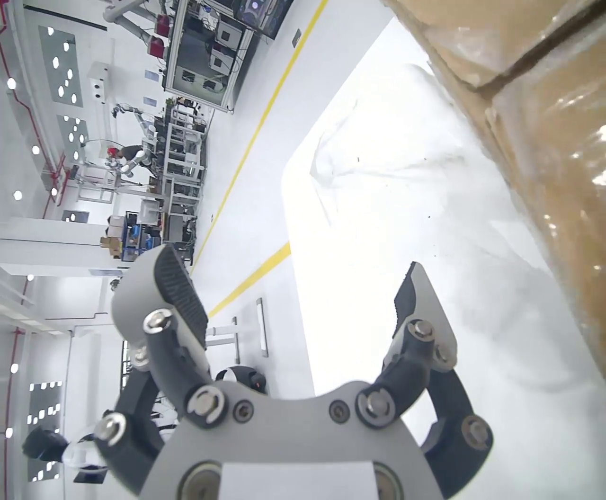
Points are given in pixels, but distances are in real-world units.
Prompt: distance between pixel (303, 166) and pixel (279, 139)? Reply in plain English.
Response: The distance is about 1.67 m.

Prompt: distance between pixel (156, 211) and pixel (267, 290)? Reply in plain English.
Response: The distance is about 4.37 m.

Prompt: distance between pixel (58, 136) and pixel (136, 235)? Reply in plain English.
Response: The distance is about 3.29 m.

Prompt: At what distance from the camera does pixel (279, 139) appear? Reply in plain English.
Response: Looks like 1.91 m.

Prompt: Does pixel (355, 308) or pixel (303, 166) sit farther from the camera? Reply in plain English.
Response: Pixel (303, 166), I'd say.

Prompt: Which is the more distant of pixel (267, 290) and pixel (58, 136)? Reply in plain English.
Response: That would be pixel (58, 136).

